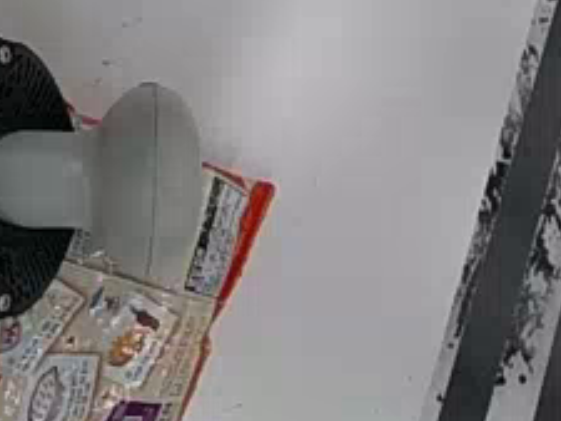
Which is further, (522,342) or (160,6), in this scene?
(522,342)

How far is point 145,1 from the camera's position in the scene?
291mm

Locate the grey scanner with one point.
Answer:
(153, 178)

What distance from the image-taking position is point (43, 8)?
0.26 m

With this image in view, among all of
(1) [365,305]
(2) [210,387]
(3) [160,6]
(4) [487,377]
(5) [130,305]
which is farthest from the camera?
(4) [487,377]

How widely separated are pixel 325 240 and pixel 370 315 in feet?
0.27

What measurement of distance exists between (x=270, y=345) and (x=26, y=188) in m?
0.24

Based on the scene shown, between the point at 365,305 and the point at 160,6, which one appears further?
the point at 365,305

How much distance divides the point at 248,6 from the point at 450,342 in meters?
1.81

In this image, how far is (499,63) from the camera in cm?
53.9

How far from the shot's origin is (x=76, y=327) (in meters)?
0.23

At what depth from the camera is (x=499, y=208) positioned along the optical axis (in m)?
2.08

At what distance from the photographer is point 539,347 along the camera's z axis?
94.41 inches

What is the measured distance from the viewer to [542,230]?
7.584ft

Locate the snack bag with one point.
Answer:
[63,374]

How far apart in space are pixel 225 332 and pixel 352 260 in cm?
12.3

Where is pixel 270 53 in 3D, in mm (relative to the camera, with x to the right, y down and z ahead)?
(-7, -104, 353)

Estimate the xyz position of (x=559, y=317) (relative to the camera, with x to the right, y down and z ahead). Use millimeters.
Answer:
(1222, 468, 2506)

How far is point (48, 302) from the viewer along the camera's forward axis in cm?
22.6
